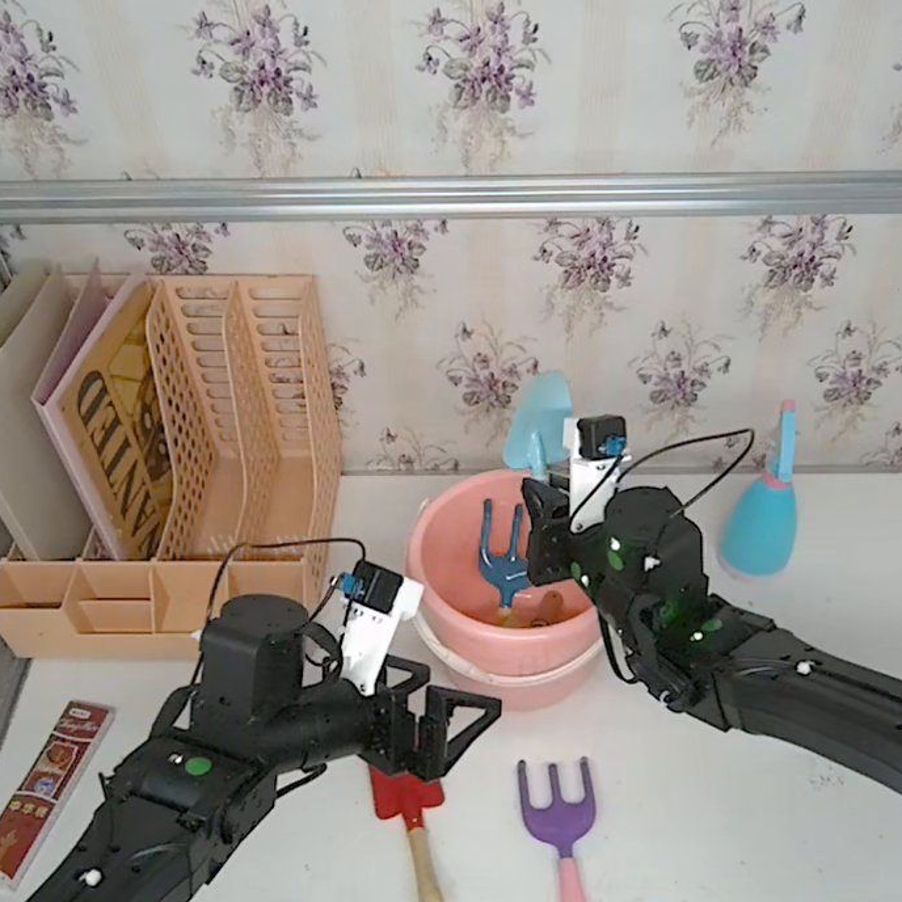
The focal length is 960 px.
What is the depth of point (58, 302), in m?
0.979
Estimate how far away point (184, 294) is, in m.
1.076
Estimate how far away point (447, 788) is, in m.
0.953
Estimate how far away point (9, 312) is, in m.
0.946
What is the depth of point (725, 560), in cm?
113.1
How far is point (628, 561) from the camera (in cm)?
67.0
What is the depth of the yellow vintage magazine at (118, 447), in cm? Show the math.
Opposite edges: (104, 340), (133, 554)
True size ≈ 22.6 cm
Apparent size = √((133 − 104)² + (554 − 340)²) = 216 px
Depth = focal length × true size / apparent size = 960 × 22.6 / 216 = 100.4 cm
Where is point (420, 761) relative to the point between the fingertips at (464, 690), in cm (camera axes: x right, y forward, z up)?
-2.8, -8.6, -3.9
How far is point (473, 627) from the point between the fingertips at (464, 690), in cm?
9.9
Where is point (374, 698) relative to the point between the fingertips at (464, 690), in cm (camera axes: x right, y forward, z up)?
-6.1, -8.4, 0.6
